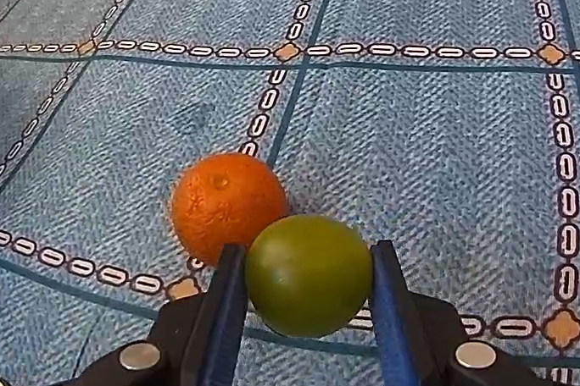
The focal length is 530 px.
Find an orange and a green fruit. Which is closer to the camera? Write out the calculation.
Orange: at (225, 198), depth ≈ 16.3 cm
Green fruit: at (309, 270), depth ≈ 11.0 cm
Comparison: 11.0 < 16.3
Closer to the camera: green fruit
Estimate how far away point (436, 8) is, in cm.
25.8
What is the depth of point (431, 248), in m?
0.169
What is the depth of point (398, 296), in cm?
9.6
